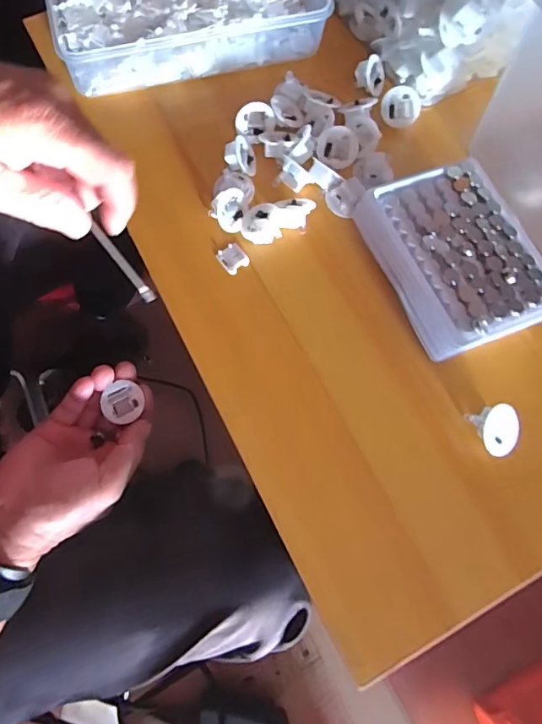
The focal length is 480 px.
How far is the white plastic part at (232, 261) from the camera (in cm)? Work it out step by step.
Opposite edges: (219, 249), (237, 274)
Actual size: about 2.4 cm
Size in pixels = sqrt((237 - 219)^2 + (274 - 249)^2) = 31 px
Depth = focal length * actual size / size in pixels = 480 * 2.4 / 31 = 37.2 cm
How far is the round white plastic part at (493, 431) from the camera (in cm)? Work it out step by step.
Opposite edges: (484, 407), (511, 454)
Actual size: about 3.6 cm
Size in pixels = sqrt((511 - 484)^2 + (454 - 407)^2) = 54 px
Depth = focal length * actual size / size in pixels = 480 * 3.6 / 54 = 32.0 cm
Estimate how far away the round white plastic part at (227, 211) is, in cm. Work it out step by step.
Opposite edges: (229, 188), (229, 234)
Actual size: about 3.6 cm
Size in pixels = 234 - 188 = 46 px
Depth = focal length * actual size / size in pixels = 480 * 3.6 / 46 = 37.6 cm
